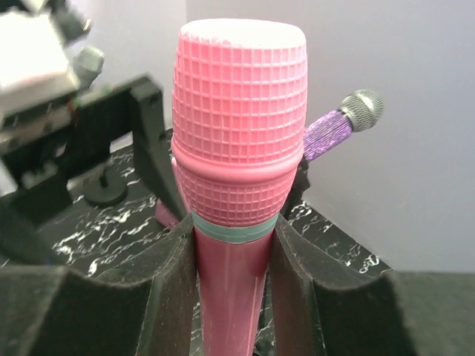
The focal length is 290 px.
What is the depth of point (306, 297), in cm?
6.4
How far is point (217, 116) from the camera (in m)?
0.078
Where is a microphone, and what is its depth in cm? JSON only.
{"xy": [240, 74], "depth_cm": 7.3}
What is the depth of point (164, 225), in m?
0.711
